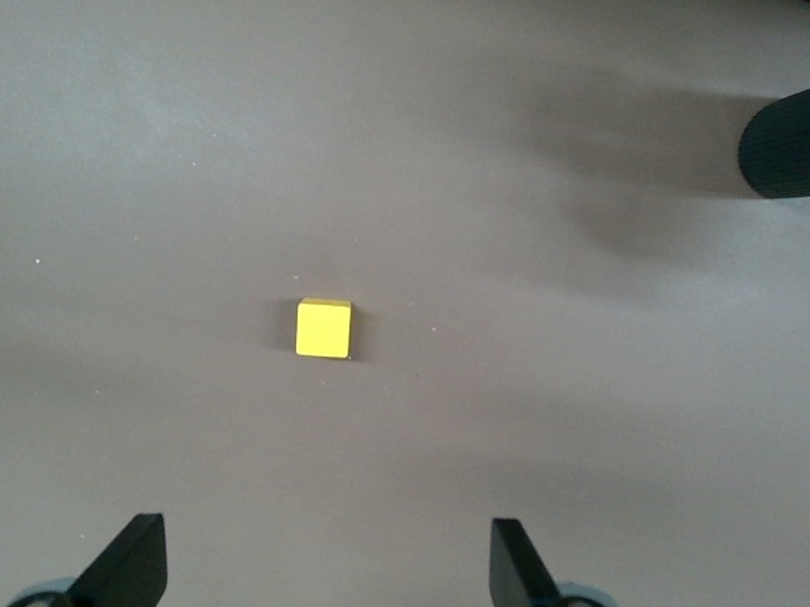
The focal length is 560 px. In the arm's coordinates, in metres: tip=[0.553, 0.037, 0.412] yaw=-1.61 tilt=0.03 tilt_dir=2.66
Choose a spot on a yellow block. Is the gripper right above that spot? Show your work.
Yellow block: at (324, 319)
Where the gripper would land: (360, 330)
Error right in the picture ≈ -0.034 m
Error up in the picture ≈ 0.018 m
Picture right, in the arm's axes = (cos(yaw), sin(yaw)) = (cos(-1.61), sin(-1.61)) = (-0.039, -0.999)
Picture up, in the arm's axes = (-sin(yaw), cos(yaw)) = (0.999, -0.039)
Move = error right × picture right + error up × picture up = -0.034 × (-0.039, -0.999) + 0.018 × (0.999, -0.039) = (0.019, 0.033) m
Target = tip + move = (0.553, 0.037) + (0.019, 0.033) = (0.572, 0.070) m
Distance to move = √(0.019² + 0.033²) = 0.038 m
Lined up (within 0.02 m)? 0.038 ≥ 0.02, so no
